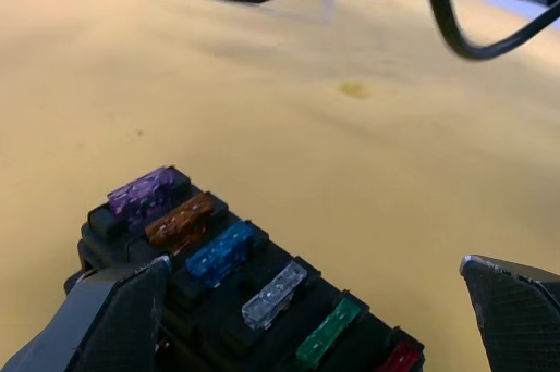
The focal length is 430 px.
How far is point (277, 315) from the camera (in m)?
0.110
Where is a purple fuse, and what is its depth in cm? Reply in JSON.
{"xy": [140, 199], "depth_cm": 12.4}
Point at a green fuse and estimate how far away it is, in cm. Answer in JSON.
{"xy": [312, 350], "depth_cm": 10.1}
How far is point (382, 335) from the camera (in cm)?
11.3
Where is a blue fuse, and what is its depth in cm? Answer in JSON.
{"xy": [224, 253], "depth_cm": 11.4}
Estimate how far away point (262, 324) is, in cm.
10.5
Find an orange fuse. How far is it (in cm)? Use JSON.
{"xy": [183, 225], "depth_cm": 11.9}
